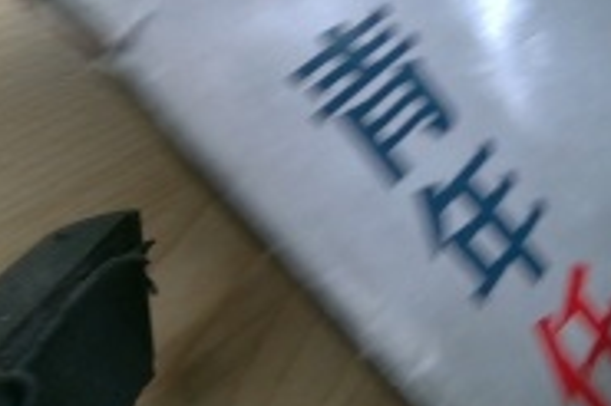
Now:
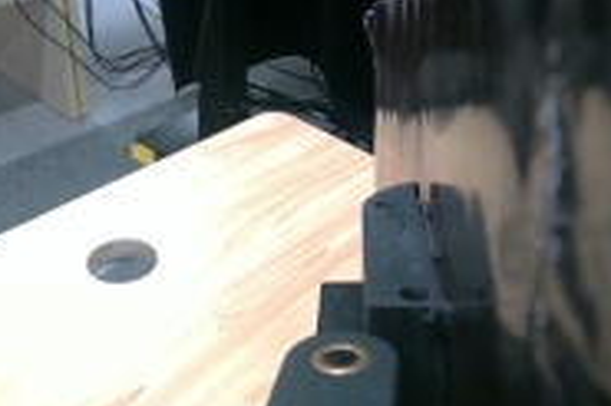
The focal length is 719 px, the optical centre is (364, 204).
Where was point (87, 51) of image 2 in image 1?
out of view
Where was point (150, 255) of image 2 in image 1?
out of view
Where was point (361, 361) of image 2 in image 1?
on the gripper
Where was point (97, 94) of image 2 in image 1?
out of view
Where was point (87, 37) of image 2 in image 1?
out of view
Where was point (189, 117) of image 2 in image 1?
out of view
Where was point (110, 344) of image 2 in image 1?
out of view
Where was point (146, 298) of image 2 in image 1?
out of view
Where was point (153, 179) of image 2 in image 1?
out of view
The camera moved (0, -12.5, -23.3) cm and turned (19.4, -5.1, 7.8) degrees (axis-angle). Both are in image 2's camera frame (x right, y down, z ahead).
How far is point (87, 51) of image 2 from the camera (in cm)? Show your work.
In image 1: out of view, so can't triangulate
Depth by eye ≈ 175.1 cm
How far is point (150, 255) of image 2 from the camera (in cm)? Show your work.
In image 1: out of view, so can't triangulate
Depth by eye ≈ 52.6 cm
